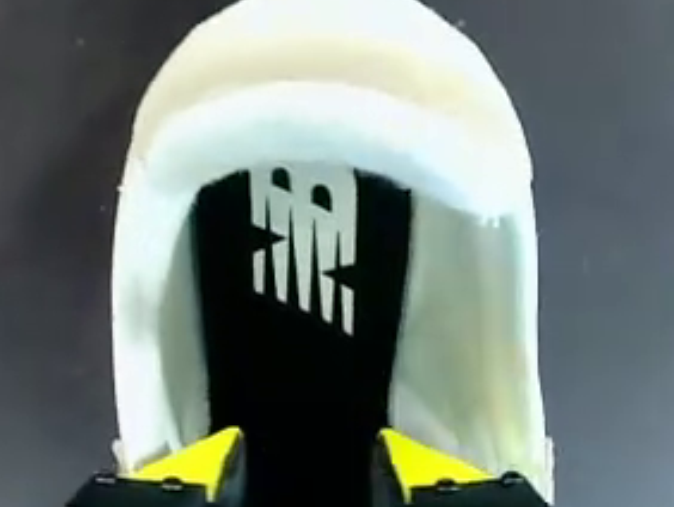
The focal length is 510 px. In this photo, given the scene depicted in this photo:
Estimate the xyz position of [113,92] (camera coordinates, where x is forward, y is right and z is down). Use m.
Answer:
(0.156, -0.077, -0.056)

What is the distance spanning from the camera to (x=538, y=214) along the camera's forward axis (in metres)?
0.18

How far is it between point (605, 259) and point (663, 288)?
38 mm

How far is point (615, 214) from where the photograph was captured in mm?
178

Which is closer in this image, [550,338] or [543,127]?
[543,127]

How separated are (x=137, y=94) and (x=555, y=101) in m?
0.15

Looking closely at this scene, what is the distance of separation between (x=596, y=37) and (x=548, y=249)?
0.08m

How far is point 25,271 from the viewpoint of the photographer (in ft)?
0.57

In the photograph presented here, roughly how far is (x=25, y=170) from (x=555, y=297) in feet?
0.69

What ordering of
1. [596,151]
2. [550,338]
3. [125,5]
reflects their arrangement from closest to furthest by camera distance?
[125,5] < [596,151] < [550,338]

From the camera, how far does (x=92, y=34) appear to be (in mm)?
149

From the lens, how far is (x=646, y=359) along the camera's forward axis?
0.20 m

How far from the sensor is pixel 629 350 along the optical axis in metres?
0.20

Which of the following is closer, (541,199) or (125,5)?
(125,5)

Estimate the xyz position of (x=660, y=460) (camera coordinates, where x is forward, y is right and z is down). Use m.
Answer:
(0.222, 0.182, 0.115)

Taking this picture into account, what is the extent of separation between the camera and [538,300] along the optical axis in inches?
7.36

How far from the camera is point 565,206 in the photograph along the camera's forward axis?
0.18 metres

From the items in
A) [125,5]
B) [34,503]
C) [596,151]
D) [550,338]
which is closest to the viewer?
[125,5]

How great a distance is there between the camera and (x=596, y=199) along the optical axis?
17.5cm

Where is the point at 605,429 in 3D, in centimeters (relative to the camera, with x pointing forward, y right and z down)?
(21.1, 13.2, 8.5)

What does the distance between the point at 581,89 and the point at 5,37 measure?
8.48 inches

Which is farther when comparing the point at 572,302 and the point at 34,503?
the point at 34,503

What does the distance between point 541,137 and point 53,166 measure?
17.8cm
